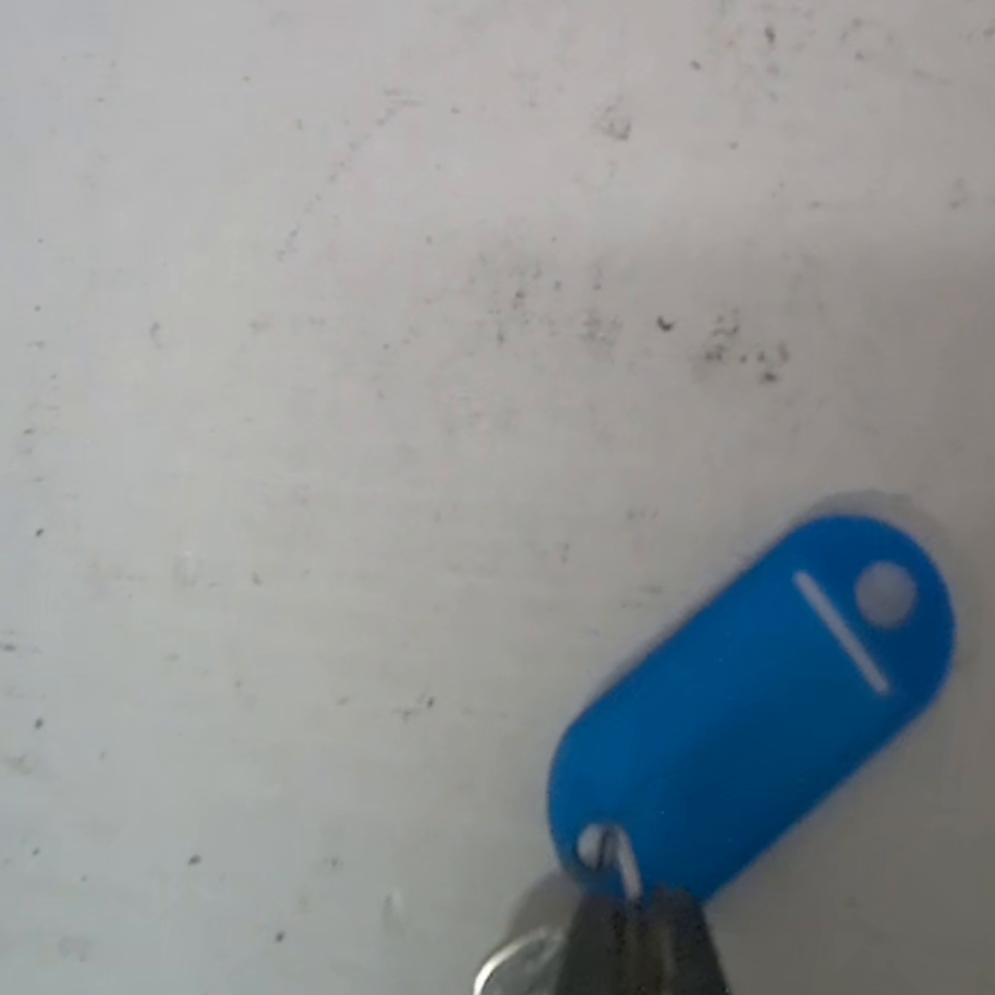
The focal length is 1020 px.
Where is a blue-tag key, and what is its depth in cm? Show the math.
Location: (754, 712)
Opposite edges: (568, 872), (929, 555)
Size in the image = √((929 − 568)² + (872 − 555)²) = 480 px
Physical size ≈ 5.0 cm
Distance = focal length × physical size / size in the image = 1020 × 5.0 / 480 = 10.6 cm
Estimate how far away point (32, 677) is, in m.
0.126
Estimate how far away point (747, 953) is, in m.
0.107
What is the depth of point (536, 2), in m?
0.129
